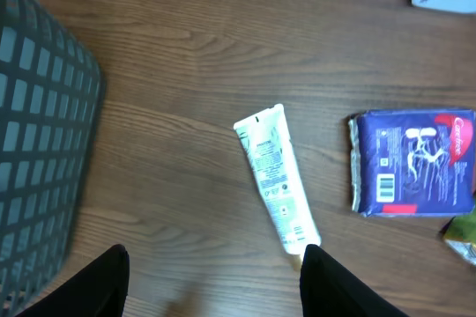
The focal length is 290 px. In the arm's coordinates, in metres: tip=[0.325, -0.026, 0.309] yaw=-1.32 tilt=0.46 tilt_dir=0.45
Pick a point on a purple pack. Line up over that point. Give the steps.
Purple pack: at (413, 144)
Going straight down, the gripper lands at: (230, 181)
Error right in the image: about 0.211 m
Error up in the image: about 0.051 m
Image right, in the arm's axes = (cos(yaw), sin(yaw)) = (cos(-1.32), sin(-1.32)) = (0.248, -0.969)
Image up, in the arm's axes = (-sin(yaw), cos(yaw)) = (0.969, 0.248)
Move = error right * image right + error up * image up = 0.211 * (0.248, -0.969) + 0.051 * (0.969, 0.248) = (0.102, -0.192) m
Target = tip + move = (0.325, -0.026) + (0.102, -0.192) = (0.427, -0.218) m
Distance to move = sqrt(0.102^2 + (-0.192)^2) = 0.217 m
Already lined up (within 0.02 m)? 0.217 >= 0.02, so no
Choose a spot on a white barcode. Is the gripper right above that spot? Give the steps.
White barcode: at (386, 179)
Going straight down, the gripper lands at: (230, 181)
Error right in the image: about 0.184 m
Error up in the image: about 0.011 m
Image right, in the arm's axes = (cos(yaw), sin(yaw)) = (cos(-1.32), sin(-1.32)) = (0.248, -0.969)
Image up, in the arm's axes = (-sin(yaw), cos(yaw)) = (0.969, 0.248)
Move = error right * image right + error up * image up = 0.184 * (0.248, -0.969) + 0.011 * (0.969, 0.248) = (0.056, -0.176) m
Target = tip + move = (0.325, -0.026) + (0.056, -0.176) = (0.381, -0.202) m
Distance to move = sqrt(0.056^2 + (-0.176)^2) = 0.185 m
Lined up (within 0.02 m)? 0.185 >= 0.02, so no
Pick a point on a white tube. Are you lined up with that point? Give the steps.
White tube: at (263, 131)
Going straight down, the gripper lands at: (230, 181)
Error right in the image: about 0.042 m
Error up in the image: about 0.069 m
Image right, in the arm's axes = (cos(yaw), sin(yaw)) = (cos(-1.32), sin(-1.32)) = (0.248, -0.969)
Image up, in the arm's axes = (-sin(yaw), cos(yaw)) = (0.969, 0.248)
Move = error right * image right + error up * image up = 0.042 * (0.248, -0.969) + 0.069 * (0.969, 0.248) = (0.077, -0.024) m
Target = tip + move = (0.325, -0.026) + (0.077, -0.024) = (0.402, -0.050) m
Distance to move = sqrt(0.077^2 + (-0.024)^2) = 0.081 m
Lined up (within 0.02 m)? 0.081 >= 0.02, so no
